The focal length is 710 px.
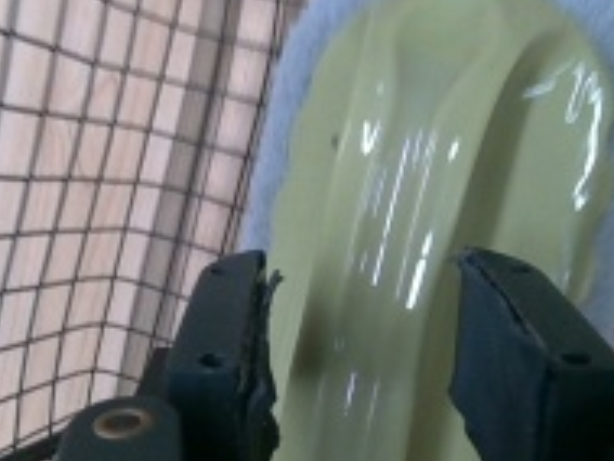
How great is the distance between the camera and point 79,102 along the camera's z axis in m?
0.193

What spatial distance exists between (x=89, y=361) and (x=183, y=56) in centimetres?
8.7

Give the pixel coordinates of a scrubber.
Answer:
(449, 206)

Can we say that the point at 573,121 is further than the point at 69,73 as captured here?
No

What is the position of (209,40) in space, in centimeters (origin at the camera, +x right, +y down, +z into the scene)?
(-2.5, -4.8, 18.1)

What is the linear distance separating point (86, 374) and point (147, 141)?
6.8cm

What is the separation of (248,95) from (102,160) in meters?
0.045

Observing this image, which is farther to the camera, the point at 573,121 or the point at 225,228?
the point at 225,228

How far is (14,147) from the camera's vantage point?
0.659 ft

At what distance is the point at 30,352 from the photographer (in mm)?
201

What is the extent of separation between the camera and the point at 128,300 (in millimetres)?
189

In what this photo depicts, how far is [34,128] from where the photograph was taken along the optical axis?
19.9cm

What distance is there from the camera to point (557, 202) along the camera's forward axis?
11.3 cm

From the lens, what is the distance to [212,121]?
0.594 feet

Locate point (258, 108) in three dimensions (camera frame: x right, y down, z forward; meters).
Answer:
(-0.012, -0.030, 0.177)

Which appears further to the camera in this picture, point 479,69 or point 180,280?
point 180,280

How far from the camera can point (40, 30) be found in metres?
0.197
